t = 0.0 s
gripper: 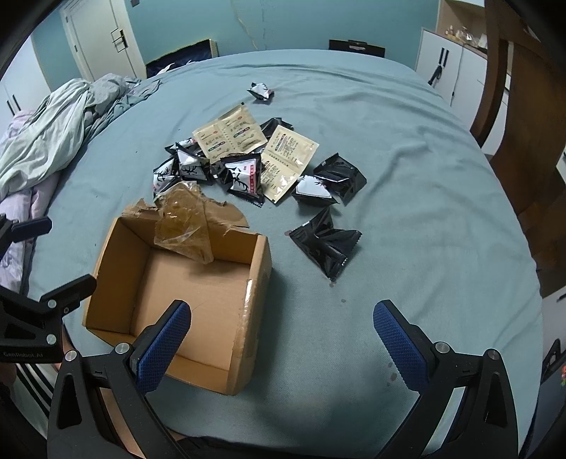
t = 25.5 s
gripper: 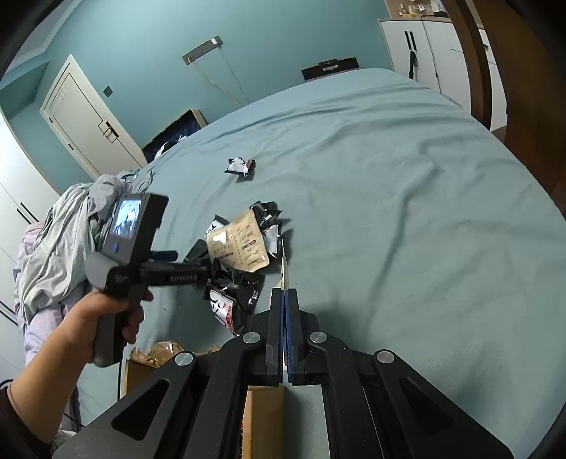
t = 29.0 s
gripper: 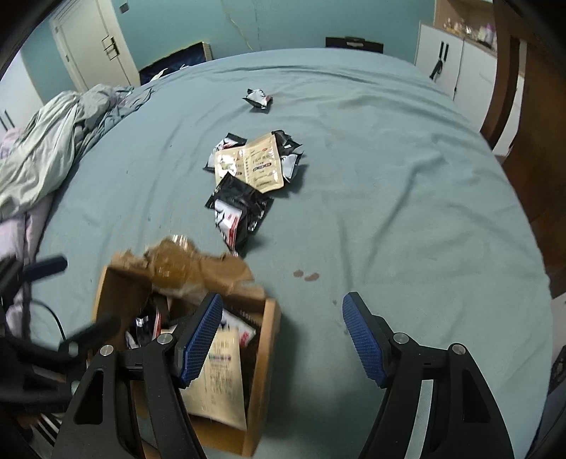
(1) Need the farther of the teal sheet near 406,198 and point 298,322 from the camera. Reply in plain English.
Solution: The teal sheet near 406,198, it's more distant.
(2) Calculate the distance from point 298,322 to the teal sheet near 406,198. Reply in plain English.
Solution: Estimated: 8.0in.
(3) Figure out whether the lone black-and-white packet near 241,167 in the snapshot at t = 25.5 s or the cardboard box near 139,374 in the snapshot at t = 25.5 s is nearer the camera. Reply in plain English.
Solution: The nearer one is the cardboard box.
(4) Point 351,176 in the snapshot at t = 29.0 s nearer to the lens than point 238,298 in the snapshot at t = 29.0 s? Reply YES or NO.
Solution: NO
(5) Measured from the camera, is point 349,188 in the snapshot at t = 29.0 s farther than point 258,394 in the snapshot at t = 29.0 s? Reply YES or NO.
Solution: YES
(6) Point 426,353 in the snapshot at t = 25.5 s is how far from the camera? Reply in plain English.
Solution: Roughly 5.8in.
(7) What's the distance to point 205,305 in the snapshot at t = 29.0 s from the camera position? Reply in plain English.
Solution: Point 205,305 in the snapshot at t = 29.0 s sits about 3.9in away.
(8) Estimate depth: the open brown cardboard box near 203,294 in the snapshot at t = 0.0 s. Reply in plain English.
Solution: 8.9in or so.
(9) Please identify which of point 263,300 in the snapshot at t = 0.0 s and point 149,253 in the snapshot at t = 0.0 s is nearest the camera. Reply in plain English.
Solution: Point 263,300 in the snapshot at t = 0.0 s.
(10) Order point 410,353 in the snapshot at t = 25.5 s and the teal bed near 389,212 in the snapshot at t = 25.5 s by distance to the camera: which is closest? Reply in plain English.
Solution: The closer one is point 410,353 in the snapshot at t = 25.5 s.
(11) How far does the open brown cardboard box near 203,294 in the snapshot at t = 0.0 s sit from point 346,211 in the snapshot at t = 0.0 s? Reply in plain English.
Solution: About 7.6in, straight-line.
